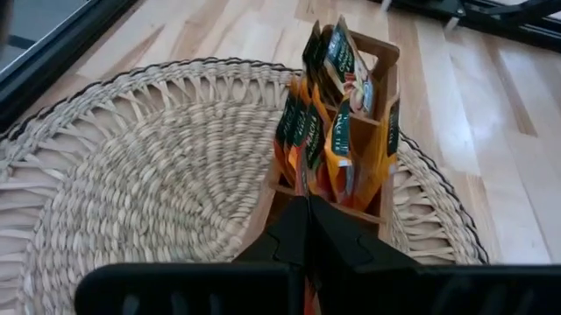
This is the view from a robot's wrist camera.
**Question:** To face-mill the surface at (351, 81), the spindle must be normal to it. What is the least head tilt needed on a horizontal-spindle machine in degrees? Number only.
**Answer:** 47

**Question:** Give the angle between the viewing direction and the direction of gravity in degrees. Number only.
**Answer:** 36

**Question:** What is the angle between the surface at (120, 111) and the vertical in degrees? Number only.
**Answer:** 85

